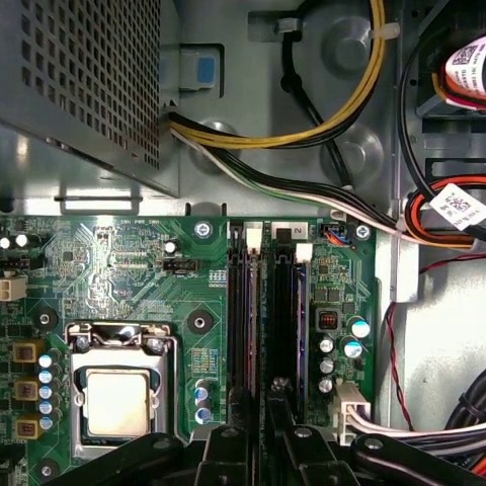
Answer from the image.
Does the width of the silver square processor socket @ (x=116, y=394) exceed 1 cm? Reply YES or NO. YES
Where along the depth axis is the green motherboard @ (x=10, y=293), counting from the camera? The distance from the camera to the green motherboard @ (x=10, y=293) is 0.183 m.
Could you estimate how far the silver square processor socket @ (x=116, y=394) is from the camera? From where the picture was taken, the silver square processor socket @ (x=116, y=394) is about 0.186 m away.
